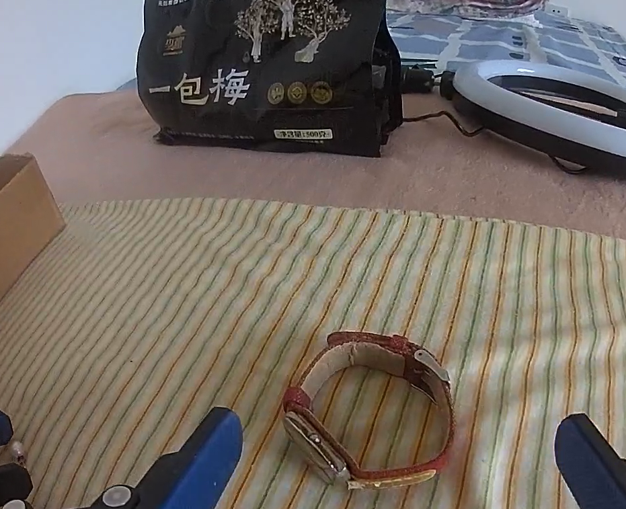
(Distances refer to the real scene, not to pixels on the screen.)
The spot at x=492, y=158 lies at a distance from the spot at x=393, y=127 of about 9 cm.
The spot at x=229, y=354 is at a depth of 18 cm.
Comparing how far the spot at x=575, y=253 and the spot at x=237, y=237 are from the camera, the farther is the spot at x=237, y=237.
Between the spot at x=133, y=29 and the spot at x=393, y=127, the greater distance from the camera belongs to the spot at x=133, y=29.
When the spot at x=205, y=305 and the spot at x=492, y=158 are compared by distance to the camera, the closer is the spot at x=205, y=305.
